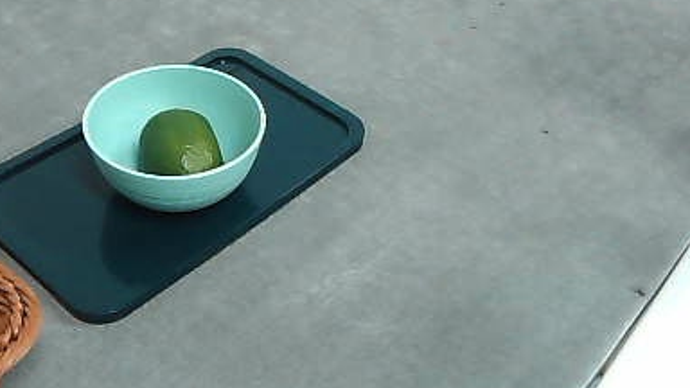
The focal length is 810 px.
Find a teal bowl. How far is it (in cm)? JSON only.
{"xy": [115, 115], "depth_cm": 56.3}
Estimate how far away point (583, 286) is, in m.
0.521
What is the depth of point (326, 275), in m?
0.524
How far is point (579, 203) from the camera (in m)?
0.575
